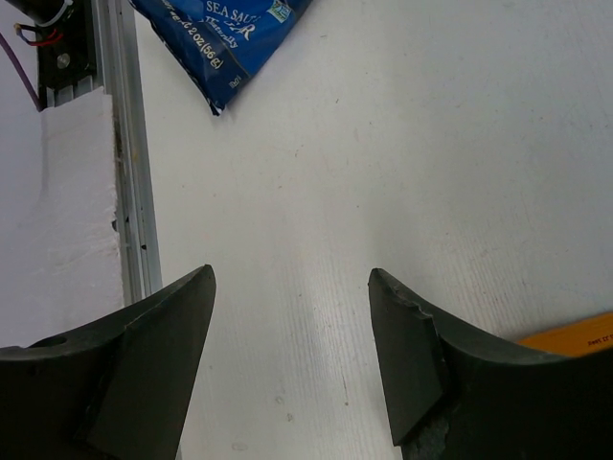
(1) Measure the gap from the fingertips to the blue crisp bag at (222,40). No need to be exact.
Solution: 26cm
